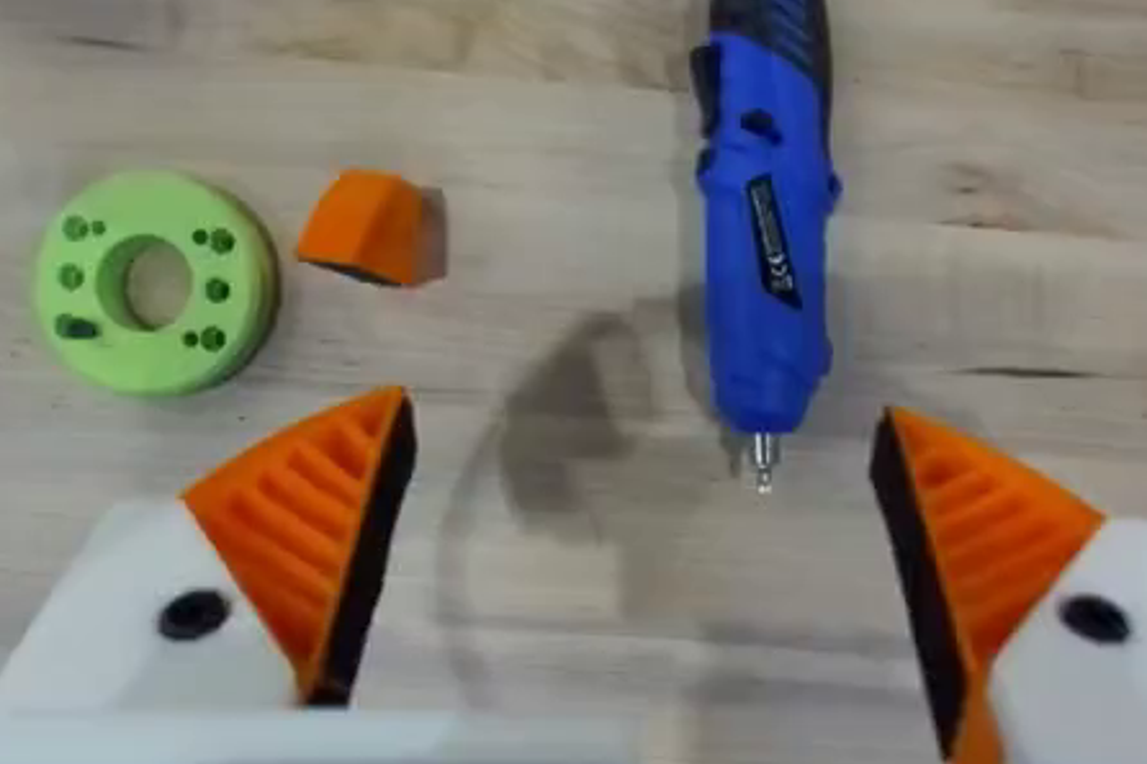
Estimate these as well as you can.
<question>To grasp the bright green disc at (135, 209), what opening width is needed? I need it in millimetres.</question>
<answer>92</answer>
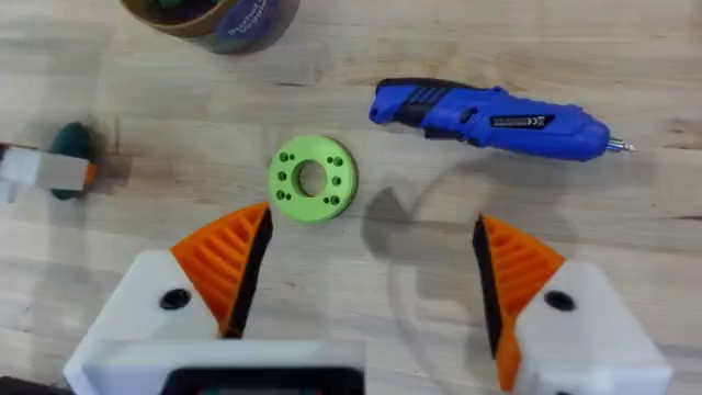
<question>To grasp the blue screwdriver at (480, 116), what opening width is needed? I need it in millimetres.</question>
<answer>49</answer>
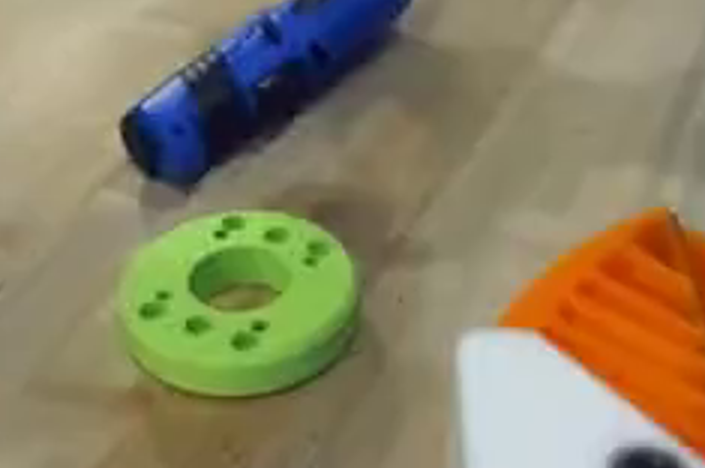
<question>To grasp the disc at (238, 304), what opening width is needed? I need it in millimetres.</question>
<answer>87</answer>
